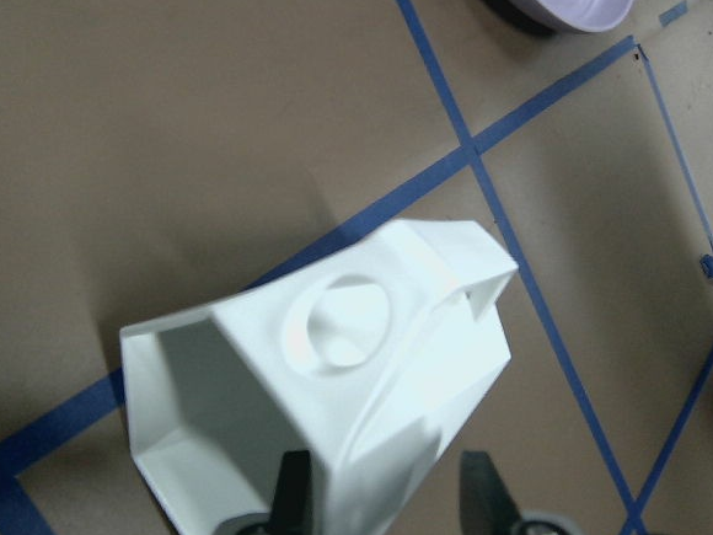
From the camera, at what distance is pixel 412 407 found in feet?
0.559

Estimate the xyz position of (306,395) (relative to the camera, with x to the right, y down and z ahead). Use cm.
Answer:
(-1.2, 3.2, 14.0)

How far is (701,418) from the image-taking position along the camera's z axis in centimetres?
42.1

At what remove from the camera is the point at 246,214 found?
20.9 cm

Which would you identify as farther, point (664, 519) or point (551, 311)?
point (664, 519)

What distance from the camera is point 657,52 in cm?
45.8

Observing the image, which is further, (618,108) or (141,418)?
(618,108)

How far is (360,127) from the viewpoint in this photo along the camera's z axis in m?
0.247

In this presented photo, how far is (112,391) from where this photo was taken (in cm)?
17.6

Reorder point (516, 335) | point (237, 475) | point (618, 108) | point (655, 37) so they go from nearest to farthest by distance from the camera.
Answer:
point (237, 475)
point (516, 335)
point (618, 108)
point (655, 37)

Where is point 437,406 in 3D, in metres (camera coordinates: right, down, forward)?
(0.026, 0.044, 0.181)

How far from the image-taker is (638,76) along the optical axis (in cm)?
42.8

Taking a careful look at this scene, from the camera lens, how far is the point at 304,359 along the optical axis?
5.65 inches

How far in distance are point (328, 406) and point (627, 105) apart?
369 mm

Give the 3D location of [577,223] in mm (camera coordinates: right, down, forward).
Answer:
(134, -27, 346)

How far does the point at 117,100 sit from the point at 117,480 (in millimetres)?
121

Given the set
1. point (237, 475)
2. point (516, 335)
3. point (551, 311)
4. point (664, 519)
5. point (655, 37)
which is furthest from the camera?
point (655, 37)

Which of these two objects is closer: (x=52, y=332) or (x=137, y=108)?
(x=52, y=332)

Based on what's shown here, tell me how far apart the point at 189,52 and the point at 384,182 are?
0.313 feet

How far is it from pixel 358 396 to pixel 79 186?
108mm

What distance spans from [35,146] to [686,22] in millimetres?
548

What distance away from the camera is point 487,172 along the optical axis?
11.72 inches

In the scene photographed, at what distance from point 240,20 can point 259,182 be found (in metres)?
0.064
